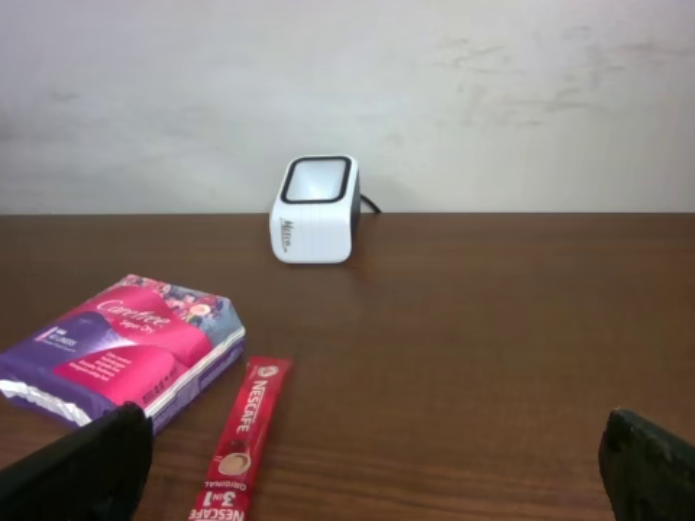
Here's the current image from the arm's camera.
For the fingertips to be even with the red stick pack @ x=238, y=471, the arm must advance 13 cm.
To line up with the red stick pack @ x=238, y=471, the gripper must shift left.
